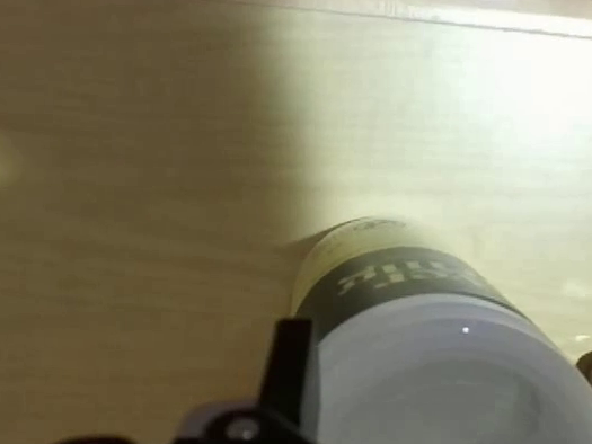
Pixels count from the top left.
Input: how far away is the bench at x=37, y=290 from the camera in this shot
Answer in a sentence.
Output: The bench at x=37, y=290 has a depth from the camera of 420 mm.
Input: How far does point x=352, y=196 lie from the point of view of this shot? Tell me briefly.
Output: The depth of point x=352, y=196 is 408 mm.
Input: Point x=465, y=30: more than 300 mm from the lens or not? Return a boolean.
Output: True
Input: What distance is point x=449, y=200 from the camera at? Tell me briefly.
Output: Point x=449, y=200 sits 407 mm from the camera.
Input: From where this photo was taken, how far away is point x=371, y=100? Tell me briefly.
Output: Point x=371, y=100 appears at a camera distance of 403 mm.
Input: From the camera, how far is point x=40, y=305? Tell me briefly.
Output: The depth at point x=40, y=305 is 420 mm.
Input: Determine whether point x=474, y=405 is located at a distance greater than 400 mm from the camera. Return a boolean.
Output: False
